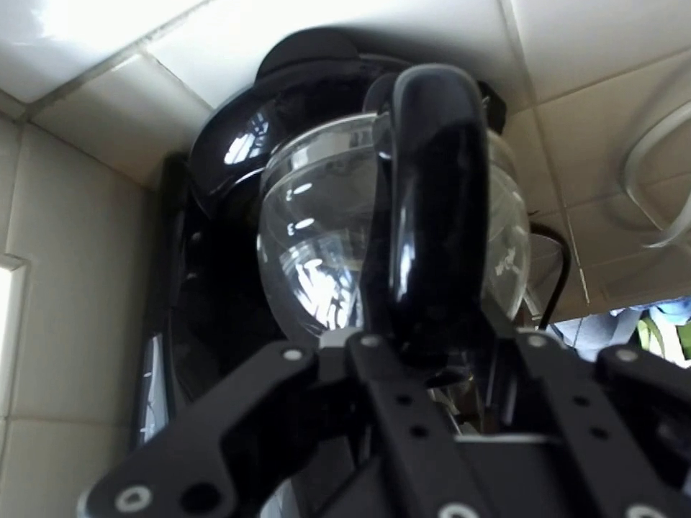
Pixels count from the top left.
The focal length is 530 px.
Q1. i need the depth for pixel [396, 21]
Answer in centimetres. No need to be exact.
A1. 25 centimetres, roughly.

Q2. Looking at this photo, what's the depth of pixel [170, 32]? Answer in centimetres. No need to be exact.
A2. 24 centimetres, roughly.

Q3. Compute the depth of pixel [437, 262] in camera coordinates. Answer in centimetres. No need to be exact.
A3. About 14 centimetres from the camera.

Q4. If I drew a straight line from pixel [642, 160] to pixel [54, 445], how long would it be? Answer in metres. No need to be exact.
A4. The distance is about 0.41 metres.

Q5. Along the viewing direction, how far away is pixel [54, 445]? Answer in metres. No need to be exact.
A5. Estimated at 0.24 metres.

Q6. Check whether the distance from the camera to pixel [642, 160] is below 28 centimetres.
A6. No

